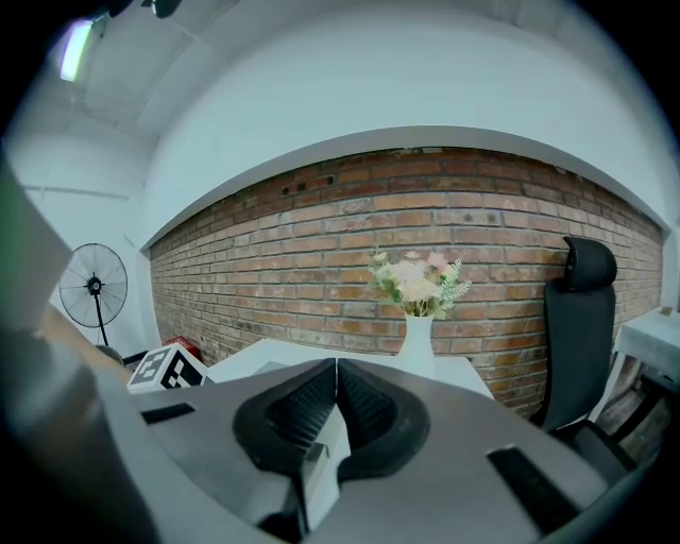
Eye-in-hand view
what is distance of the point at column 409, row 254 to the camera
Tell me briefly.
338mm from the camera.
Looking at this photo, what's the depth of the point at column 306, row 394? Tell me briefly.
Estimated at 73mm.
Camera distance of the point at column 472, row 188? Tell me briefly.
The camera is 378mm from the point at column 472, row 188.
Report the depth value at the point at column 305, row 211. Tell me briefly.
Estimated at 557mm.
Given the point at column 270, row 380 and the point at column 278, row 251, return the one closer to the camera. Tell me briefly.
I'd say the point at column 270, row 380.
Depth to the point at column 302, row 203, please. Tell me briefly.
The point at column 302, row 203 sits about 558mm away.
